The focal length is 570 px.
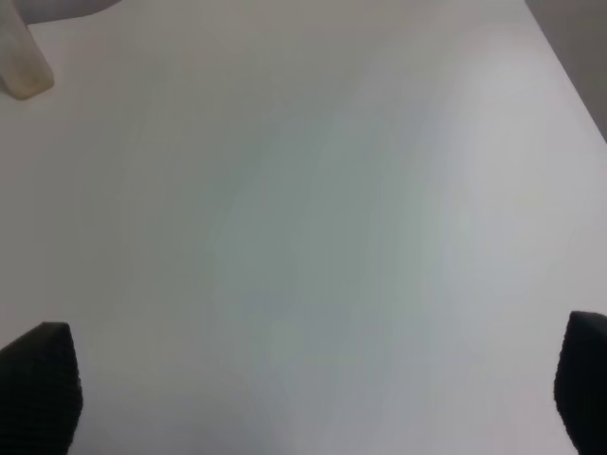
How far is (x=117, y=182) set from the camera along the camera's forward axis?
436 millimetres

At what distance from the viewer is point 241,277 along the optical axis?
37.4cm

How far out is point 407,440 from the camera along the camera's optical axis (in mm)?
301

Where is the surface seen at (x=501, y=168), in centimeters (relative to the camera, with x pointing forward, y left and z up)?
(41.6, -14.4, 4.6)

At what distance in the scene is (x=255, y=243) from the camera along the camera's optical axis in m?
0.39

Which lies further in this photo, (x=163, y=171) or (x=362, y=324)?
(x=163, y=171)

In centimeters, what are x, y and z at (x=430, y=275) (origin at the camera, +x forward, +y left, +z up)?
(36.4, -8.2, -2.8)

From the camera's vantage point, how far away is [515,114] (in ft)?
1.48

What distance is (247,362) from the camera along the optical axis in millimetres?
336

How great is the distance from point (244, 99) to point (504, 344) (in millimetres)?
289

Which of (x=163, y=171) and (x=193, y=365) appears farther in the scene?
(x=163, y=171)

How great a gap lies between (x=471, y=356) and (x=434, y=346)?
2.1 centimetres

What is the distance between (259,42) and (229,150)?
0.478 ft

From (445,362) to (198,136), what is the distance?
10.29 inches

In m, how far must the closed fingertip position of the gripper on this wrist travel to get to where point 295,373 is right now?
0.22

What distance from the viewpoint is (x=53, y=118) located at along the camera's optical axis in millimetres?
490

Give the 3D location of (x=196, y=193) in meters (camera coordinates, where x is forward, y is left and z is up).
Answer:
(0.423, 0.077, 0.028)

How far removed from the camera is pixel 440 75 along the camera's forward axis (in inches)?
19.17

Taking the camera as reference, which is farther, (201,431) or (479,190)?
(479,190)

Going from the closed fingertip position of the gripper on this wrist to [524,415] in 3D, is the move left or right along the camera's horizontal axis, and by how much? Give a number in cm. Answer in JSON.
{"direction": "right", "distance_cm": 11.3}

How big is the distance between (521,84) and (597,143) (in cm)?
8.1

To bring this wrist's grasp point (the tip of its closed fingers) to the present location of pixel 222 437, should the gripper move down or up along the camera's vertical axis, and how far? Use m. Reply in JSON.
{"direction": "down", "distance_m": 0.080}

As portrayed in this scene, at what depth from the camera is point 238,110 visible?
47.9 centimetres

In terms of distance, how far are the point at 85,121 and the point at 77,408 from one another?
408 millimetres

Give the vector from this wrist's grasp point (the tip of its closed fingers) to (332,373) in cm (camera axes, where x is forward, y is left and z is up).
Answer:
(20.8, -1.3, -5.0)
